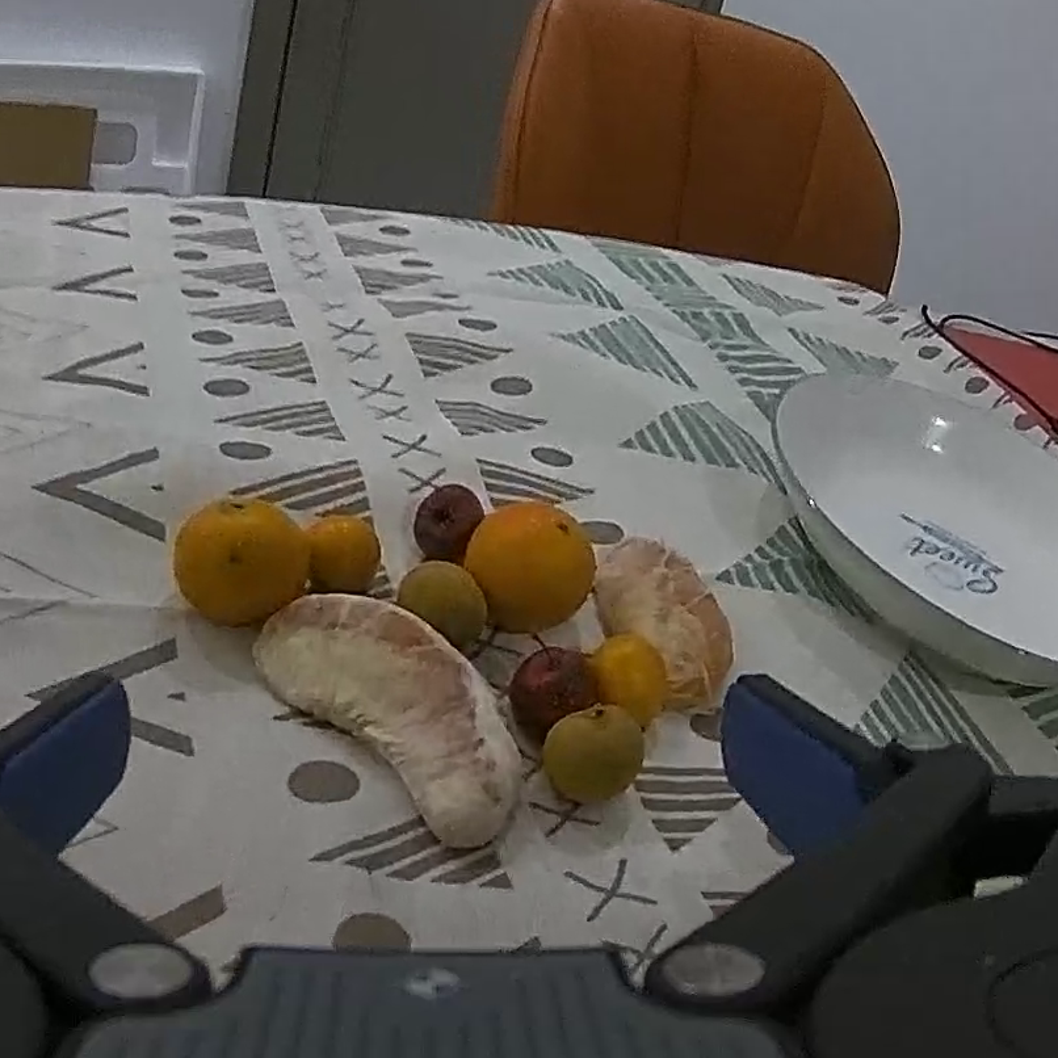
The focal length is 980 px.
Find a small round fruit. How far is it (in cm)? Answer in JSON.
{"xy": [596, 747], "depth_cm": 24.6}
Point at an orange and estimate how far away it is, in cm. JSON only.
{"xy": [530, 558], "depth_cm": 29.1}
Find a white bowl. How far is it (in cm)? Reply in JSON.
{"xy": [968, 533], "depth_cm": 40.7}
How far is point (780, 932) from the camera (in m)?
0.06
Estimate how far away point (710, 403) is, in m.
0.46
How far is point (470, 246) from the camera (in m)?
0.57
